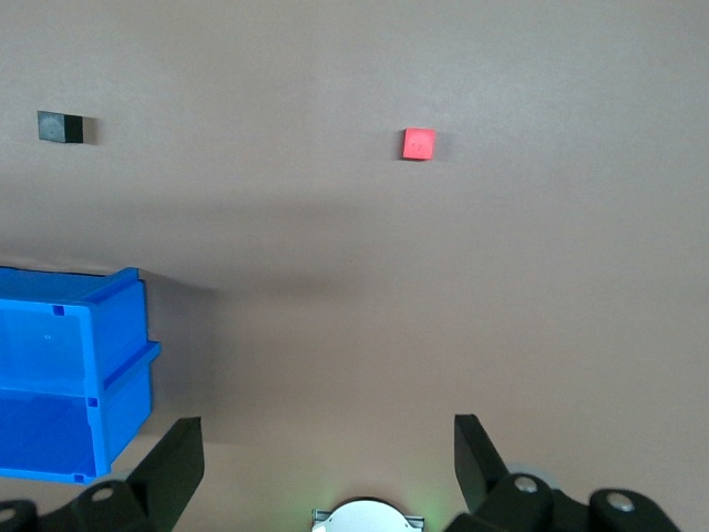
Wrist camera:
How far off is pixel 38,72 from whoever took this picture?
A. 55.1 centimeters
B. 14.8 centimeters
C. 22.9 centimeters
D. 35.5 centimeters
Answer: A. 55.1 centimeters
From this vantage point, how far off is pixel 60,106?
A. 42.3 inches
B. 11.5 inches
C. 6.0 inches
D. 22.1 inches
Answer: D. 22.1 inches
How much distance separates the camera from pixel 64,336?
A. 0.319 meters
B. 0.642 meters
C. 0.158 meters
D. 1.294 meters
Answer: B. 0.642 meters
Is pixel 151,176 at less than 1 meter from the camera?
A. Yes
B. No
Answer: A. Yes
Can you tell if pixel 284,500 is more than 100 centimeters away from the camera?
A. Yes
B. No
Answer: B. No
